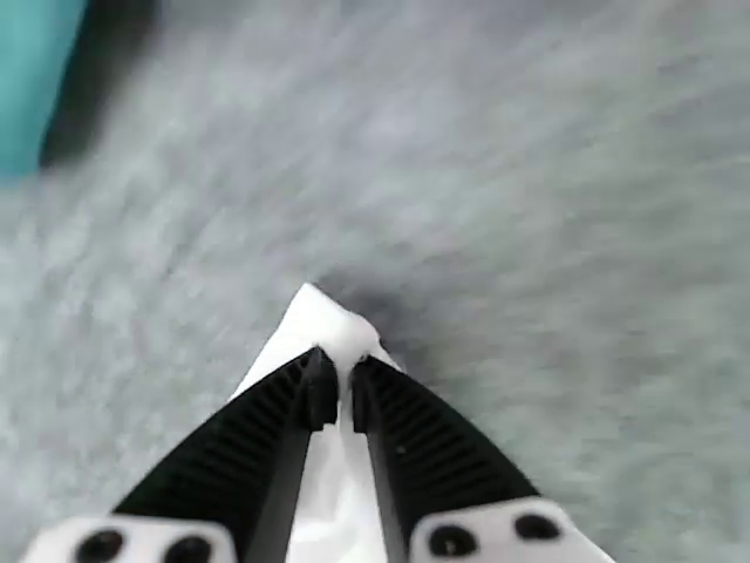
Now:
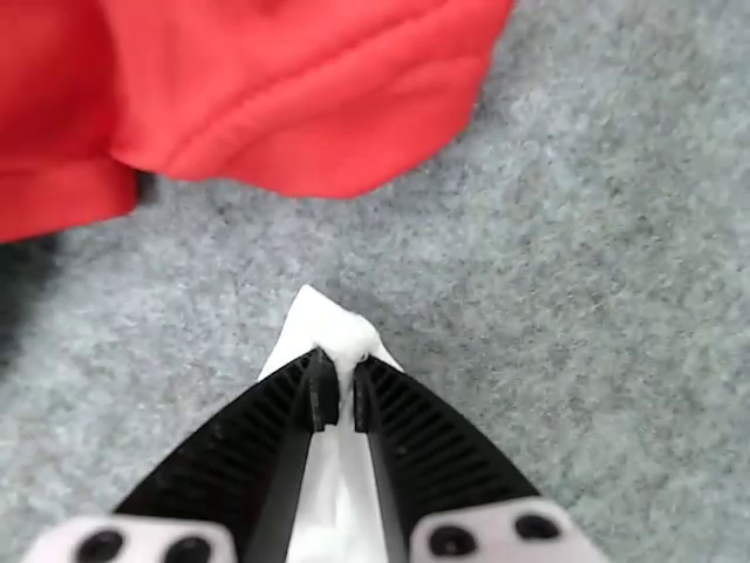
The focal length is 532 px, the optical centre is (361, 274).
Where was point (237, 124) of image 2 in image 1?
moved
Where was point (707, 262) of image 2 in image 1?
out of view
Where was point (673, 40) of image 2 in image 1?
out of view
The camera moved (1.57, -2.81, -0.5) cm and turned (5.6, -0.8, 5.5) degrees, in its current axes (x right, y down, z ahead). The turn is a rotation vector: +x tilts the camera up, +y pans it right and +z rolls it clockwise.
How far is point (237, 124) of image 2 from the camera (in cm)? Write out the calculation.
Same point in image 1: it moved, so can't triangulate
Depth: about 7.9 cm
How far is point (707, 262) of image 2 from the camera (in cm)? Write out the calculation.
Same point in image 1: out of view, so can't triangulate
Depth: about 12.4 cm
